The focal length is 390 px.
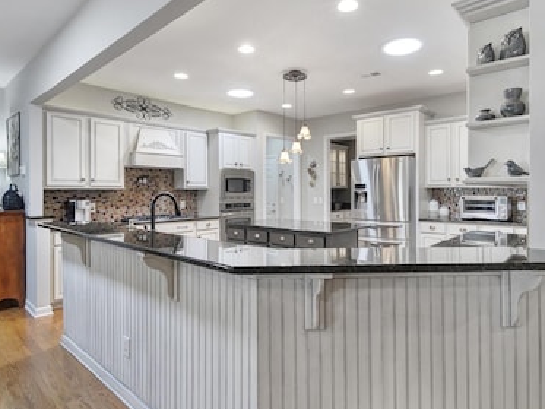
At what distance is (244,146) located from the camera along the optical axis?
6104 millimetres

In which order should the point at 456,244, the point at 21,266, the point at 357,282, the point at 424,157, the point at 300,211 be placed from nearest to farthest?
the point at 357,282 < the point at 456,244 < the point at 21,266 < the point at 424,157 < the point at 300,211

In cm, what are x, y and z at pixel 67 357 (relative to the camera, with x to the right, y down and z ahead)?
(-151, 113, 300)

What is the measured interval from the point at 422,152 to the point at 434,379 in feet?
13.4

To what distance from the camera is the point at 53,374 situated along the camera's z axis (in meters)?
2.71

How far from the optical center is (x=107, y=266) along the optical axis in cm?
256

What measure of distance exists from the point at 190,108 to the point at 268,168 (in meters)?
1.55

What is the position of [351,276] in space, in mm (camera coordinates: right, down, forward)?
(294, 265, 1439)

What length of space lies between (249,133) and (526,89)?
4.41 m

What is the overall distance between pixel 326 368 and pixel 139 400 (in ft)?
4.20

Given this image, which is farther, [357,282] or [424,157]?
[424,157]

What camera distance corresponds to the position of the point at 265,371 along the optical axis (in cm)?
147

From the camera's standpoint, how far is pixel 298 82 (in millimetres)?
4586

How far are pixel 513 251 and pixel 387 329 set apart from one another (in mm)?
621

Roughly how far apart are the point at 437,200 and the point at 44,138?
4.94 m

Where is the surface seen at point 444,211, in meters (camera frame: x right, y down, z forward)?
(2.34, 0.08, 5.19)

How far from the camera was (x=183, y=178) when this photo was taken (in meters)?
5.64

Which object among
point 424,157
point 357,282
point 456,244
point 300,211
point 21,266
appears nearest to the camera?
point 357,282

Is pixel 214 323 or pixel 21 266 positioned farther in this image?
pixel 21 266

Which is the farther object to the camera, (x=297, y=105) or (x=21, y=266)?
(x=297, y=105)

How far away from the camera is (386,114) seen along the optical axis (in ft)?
17.3

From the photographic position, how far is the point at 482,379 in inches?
57.5

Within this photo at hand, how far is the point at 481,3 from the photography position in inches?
87.1
